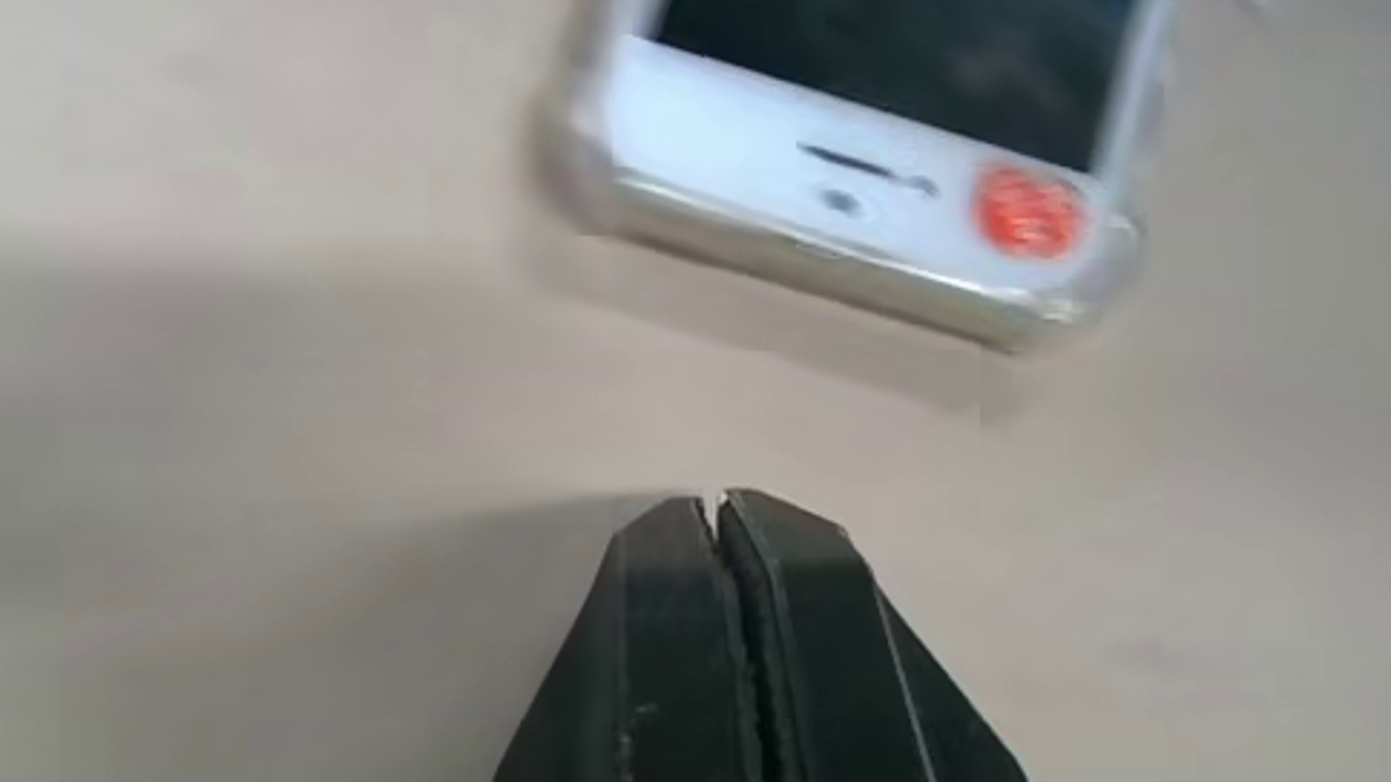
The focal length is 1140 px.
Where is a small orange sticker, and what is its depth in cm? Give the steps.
Pixel: (1030, 214)
Edge pixels: (974, 201), (1082, 230)
Span in pixels = √((1082 - 974)² + (230 - 201)²) = 112 px
Actual span ≈ 1.1 cm
Distance from the camera = focal length · actual span / span in pixels = 1140 · 1.1 / 112 = 11.2 cm
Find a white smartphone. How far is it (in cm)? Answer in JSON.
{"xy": [863, 84], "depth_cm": 11.7}
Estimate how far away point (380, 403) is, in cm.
10.8
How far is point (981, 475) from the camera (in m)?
0.11
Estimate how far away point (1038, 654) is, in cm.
10.4
